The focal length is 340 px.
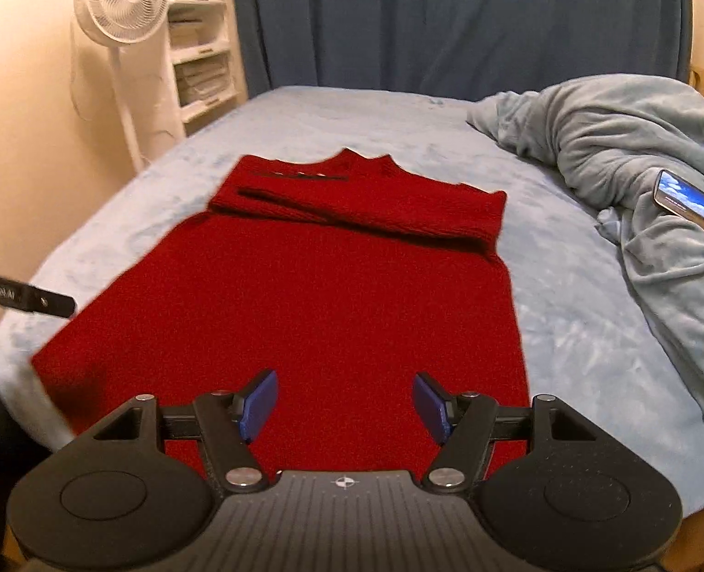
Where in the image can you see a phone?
[684,202]

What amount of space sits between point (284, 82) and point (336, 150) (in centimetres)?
87.3

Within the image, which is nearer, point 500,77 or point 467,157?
point 467,157

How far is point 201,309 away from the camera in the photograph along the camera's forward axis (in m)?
0.355

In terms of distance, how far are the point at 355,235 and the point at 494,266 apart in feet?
0.623

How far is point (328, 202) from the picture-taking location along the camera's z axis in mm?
490

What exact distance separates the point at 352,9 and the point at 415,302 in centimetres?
132.0

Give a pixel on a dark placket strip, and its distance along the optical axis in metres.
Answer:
[299,175], 0.562 metres

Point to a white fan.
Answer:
(119,15)

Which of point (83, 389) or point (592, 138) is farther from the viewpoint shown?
point (592, 138)

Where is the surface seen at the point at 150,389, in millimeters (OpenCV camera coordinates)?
(-194, 98, 279)

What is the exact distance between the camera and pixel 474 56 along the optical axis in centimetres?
109.6

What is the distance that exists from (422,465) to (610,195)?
611mm

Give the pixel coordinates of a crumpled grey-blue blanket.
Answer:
[625,140]

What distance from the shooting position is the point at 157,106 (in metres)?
0.971

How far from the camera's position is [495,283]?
400 mm

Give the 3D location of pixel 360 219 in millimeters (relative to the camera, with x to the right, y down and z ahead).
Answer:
(12, -91, 468)

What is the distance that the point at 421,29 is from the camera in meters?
1.096

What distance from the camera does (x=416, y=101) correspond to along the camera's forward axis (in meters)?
1.161

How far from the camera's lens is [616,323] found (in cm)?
36.2
